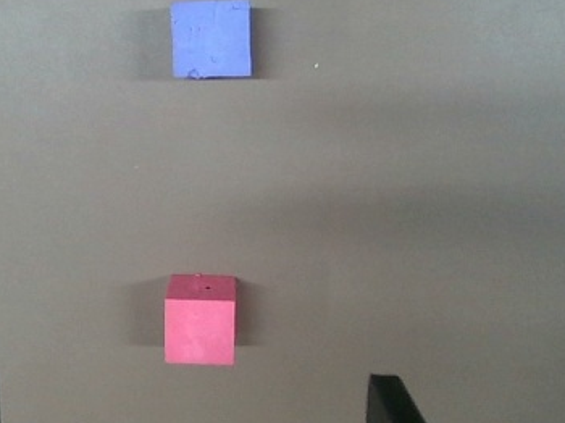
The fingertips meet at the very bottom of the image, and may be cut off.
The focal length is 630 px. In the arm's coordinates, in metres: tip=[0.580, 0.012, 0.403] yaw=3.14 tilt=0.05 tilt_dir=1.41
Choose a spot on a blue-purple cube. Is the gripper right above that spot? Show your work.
Blue-purple cube: at (209, 28)
Where the gripper would land: (215, 178)
Error right in the picture ≈ -0.001 m
Error up in the picture ≈ 0.128 m
Picture right, in the arm's axes = (cos(yaw), sin(yaw)) = (cos(3.14), sin(3.14)) = (-1.000, 0.002)
Picture up, in the arm's axes = (-sin(yaw), cos(yaw)) = (-0.002, -1.000)
Move = error right × picture right + error up × picture up = -0.001 × (-1.000, 0.002) + 0.128 × (-0.002, -1.000) = (0.001, -0.128) m
Target = tip + move = (0.580, 0.012) + (0.001, -0.128) = (0.581, -0.116) m
Distance to move = √(0.001² + (-0.128)²) = 0.128 m
Lined up (within 0.02 m)? 0.128 ≥ 0.02, so no
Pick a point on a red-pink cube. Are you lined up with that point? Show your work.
Red-pink cube: at (202, 299)
Where the gripper would land: (215, 178)
Error right in the picture ≈ -0.012 m
Error up in the picture ≈ -0.097 m
Picture right, in the arm's axes = (cos(yaw), sin(yaw)) = (cos(3.14), sin(3.14)) = (-1.000, 0.002)
Picture up, in the arm's axes = (-sin(yaw), cos(yaw)) = (-0.002, -1.000)
Move = error right × picture right + error up × picture up = -0.012 × (-1.000, 0.002) + (-0.097) × (-0.002, -1.000) = (0.012, 0.097) m
Target = tip + move = (0.580, 0.012) + (0.012, 0.097) = (0.592, 0.109) m
Distance to move = √(0.012² + 0.097²) = 0.098 m
Lined up (within 0.02 m)? 0.098 ≥ 0.02, so no
